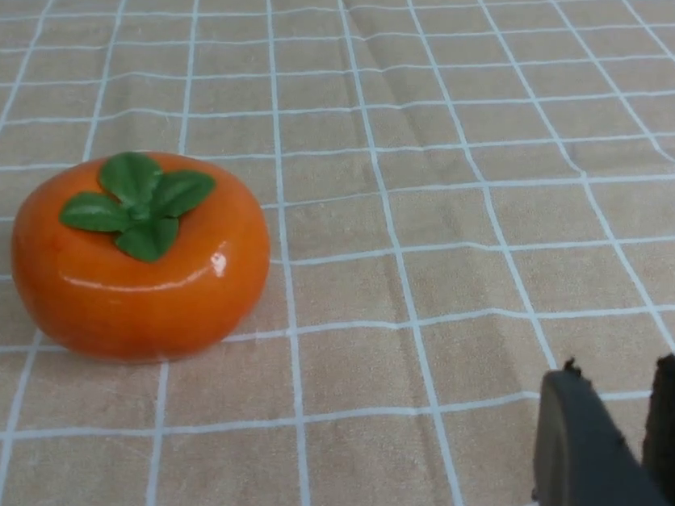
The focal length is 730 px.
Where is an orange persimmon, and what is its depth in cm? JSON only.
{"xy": [142, 238], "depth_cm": 23.9}
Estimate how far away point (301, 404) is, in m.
0.255
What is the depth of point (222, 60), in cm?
43.1
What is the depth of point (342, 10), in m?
0.479
